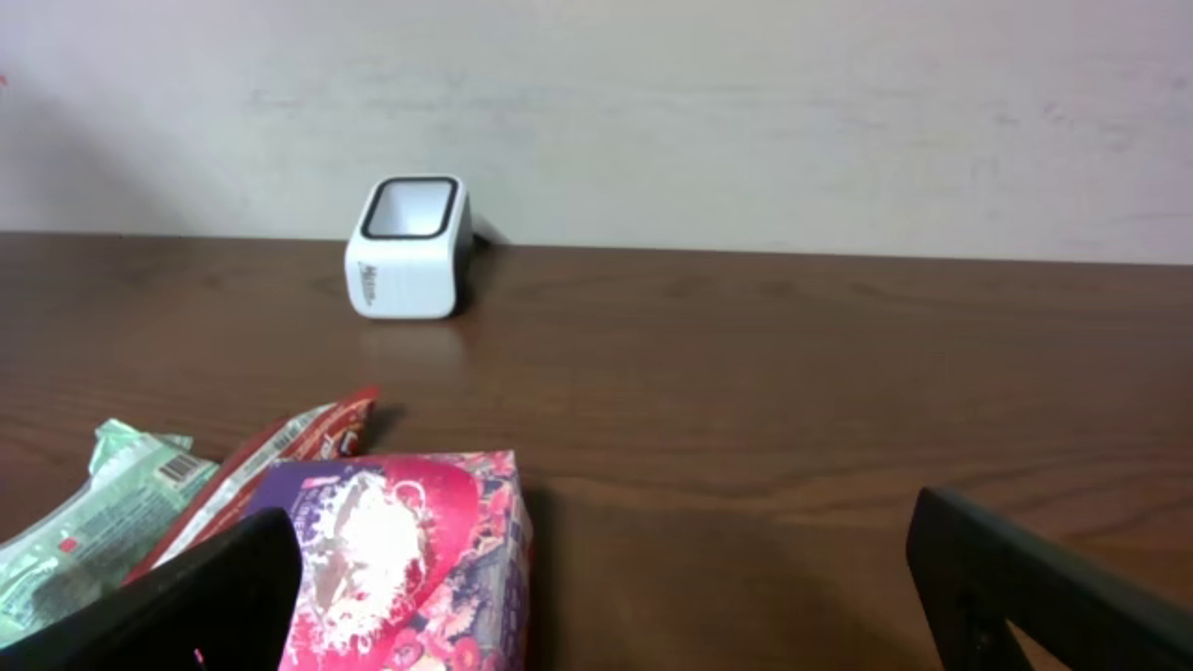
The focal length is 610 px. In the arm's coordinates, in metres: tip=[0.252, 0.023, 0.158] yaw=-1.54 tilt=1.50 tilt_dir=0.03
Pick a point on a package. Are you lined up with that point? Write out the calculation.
Package: at (68, 560)
Spot straight below the gripper: below the picture
Offset right in the picture ≈ -0.227 m
Offset up in the picture ≈ 0.109 m
Picture right, in the arm's axes = (cos(yaw), sin(yaw)) = (cos(-1.54), sin(-1.54)) = (0.031, -1.000)
Picture up, in the arm's axes = (-sin(yaw), cos(yaw)) = (1.000, 0.031)
Move = offset right · picture right + offset up · picture up = -0.227 · (0.031, -1.000) + 0.109 · (1.000, 0.031) = (0.102, 0.230) m
New position = tip + move = (0.252, 0.023) + (0.102, 0.230) = (0.354, 0.253) m
Distance to move = √(0.102² + 0.230²) = 0.252 m
Lined up (within 0.02 m)? 0.252 ≥ 0.02, so no
